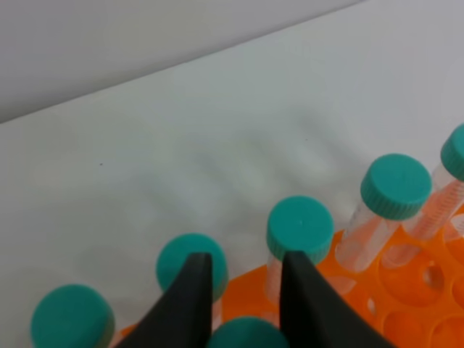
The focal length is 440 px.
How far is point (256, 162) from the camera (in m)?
0.29
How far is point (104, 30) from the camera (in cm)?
30.1
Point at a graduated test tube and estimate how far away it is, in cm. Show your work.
Location: (300, 224)
Opposite edges: (269, 249), (328, 251)
Size in the image = √((328 - 269)² + (251 - 249)²) = 59 px
Physical size ≈ 1.8 cm
Distance from the camera = focal length · physical size / size in the image = 440 · 1.8 / 59 = 13.4 cm
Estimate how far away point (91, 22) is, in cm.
29.2
